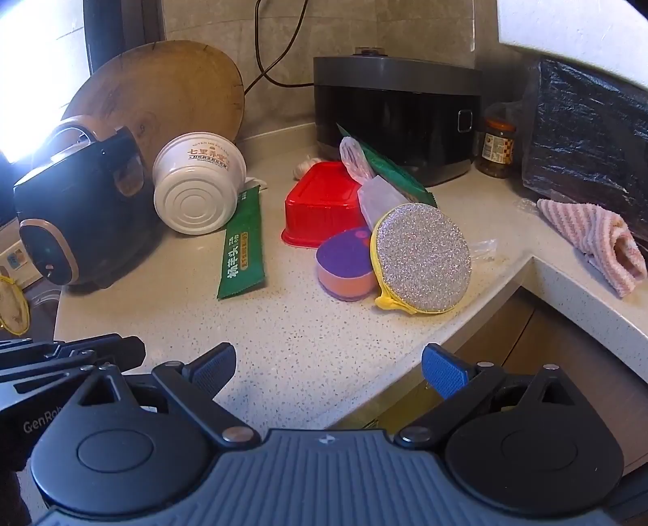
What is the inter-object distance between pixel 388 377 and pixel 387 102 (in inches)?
15.81

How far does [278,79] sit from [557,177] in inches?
24.37

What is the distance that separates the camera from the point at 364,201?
12.73 inches

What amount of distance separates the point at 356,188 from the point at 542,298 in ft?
0.966

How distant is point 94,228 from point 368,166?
372 millimetres

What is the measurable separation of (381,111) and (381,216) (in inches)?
9.26

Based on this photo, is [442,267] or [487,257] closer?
[442,267]

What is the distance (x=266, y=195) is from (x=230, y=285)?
0.820 feet

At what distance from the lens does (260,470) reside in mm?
45

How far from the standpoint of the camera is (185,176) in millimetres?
346

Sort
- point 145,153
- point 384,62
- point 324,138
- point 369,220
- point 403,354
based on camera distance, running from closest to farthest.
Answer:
point 403,354 < point 369,220 < point 384,62 < point 145,153 < point 324,138

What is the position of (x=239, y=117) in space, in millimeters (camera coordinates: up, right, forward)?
(298, -161, 489)

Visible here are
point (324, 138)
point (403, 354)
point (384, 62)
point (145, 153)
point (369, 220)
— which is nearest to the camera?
point (403, 354)

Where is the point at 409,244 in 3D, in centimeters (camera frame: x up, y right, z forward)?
(3.2, 7.6, 27.7)

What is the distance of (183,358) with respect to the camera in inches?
10.08

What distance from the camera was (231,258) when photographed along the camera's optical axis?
0.347 metres

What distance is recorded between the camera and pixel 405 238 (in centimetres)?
27.8

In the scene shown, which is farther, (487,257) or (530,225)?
(530,225)

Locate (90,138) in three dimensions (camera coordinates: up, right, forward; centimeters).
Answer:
(17.6, -29.3, 26.4)

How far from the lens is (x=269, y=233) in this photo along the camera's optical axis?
1.352ft

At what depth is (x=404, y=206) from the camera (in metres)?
0.289

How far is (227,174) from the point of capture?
1.233 feet

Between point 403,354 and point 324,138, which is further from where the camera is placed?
point 324,138
